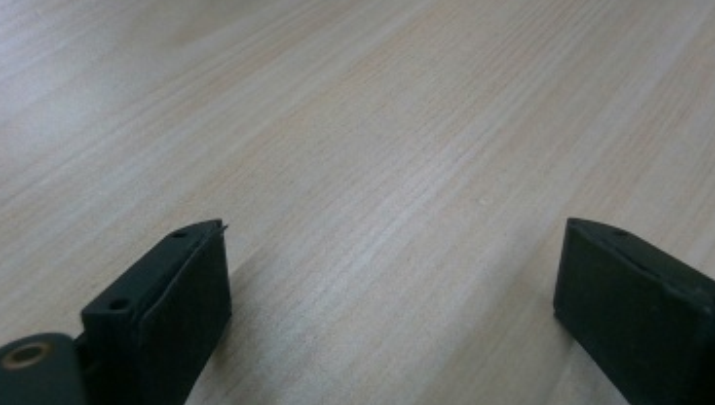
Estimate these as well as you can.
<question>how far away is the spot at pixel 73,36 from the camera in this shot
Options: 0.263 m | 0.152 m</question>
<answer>0.152 m</answer>
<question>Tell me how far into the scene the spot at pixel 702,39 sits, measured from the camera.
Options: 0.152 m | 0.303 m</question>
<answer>0.152 m</answer>
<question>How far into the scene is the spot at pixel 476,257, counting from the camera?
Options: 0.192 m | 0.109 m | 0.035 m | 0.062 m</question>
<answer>0.109 m</answer>
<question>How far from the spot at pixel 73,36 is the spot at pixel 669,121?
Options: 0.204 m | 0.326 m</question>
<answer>0.204 m</answer>
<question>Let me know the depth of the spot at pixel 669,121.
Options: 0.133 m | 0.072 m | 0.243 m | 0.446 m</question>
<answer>0.133 m</answer>
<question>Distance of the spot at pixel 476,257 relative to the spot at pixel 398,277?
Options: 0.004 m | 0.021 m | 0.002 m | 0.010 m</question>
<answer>0.021 m</answer>
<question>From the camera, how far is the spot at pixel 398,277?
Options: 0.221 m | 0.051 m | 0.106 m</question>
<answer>0.106 m</answer>
